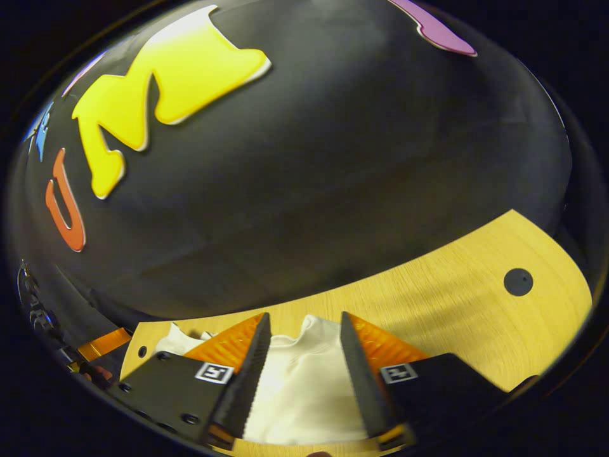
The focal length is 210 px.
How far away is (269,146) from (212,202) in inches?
4.41

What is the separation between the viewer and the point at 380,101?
0.585 feet

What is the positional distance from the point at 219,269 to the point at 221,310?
14.3 centimetres

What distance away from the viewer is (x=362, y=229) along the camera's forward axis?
27.1cm

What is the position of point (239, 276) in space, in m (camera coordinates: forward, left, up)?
(0.320, 0.109, -0.091)

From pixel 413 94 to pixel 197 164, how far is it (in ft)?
0.939

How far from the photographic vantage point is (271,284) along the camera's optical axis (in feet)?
1.078

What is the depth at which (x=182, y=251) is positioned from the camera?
293 millimetres

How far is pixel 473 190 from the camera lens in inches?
9.13

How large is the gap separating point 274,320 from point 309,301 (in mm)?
72

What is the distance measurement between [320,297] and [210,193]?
245mm

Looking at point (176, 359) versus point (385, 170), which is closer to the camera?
point (176, 359)

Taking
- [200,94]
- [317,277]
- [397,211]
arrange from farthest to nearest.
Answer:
[317,277], [397,211], [200,94]

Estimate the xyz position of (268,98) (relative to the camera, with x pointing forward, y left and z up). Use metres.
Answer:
(0.180, 0.039, 0.163)

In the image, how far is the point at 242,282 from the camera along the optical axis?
328 mm

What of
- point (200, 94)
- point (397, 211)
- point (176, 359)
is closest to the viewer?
point (176, 359)

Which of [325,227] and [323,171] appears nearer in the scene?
[323,171]

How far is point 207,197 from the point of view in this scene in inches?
9.62

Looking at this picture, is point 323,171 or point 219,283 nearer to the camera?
point 323,171

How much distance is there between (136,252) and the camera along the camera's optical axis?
0.993ft

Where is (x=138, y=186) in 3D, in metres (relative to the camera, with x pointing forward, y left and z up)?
(0.231, 0.257, 0.075)

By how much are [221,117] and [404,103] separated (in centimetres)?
21.5

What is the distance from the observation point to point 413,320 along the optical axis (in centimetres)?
20.8
